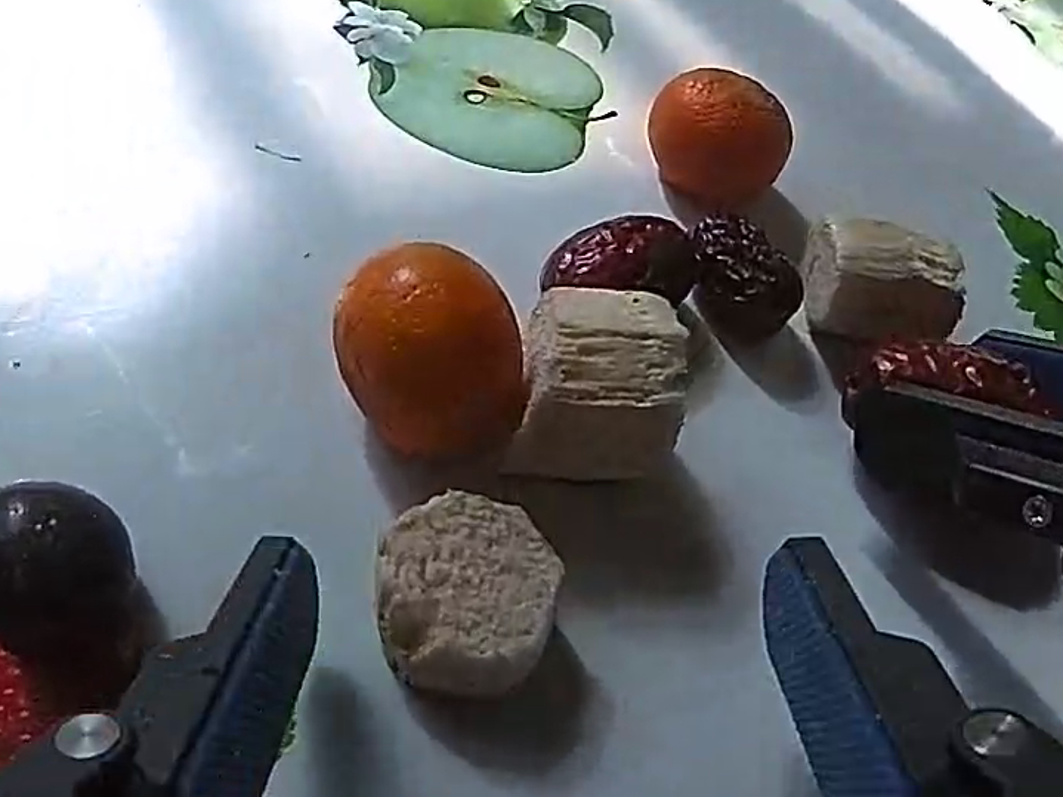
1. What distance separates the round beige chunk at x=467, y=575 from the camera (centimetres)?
12.2 centimetres
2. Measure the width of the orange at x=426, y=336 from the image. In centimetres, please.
2.8 centimetres
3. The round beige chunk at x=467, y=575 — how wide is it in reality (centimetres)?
2.5 centimetres
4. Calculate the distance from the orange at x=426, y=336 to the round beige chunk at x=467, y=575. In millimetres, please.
35 millimetres
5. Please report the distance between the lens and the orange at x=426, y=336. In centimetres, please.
13.3 centimetres
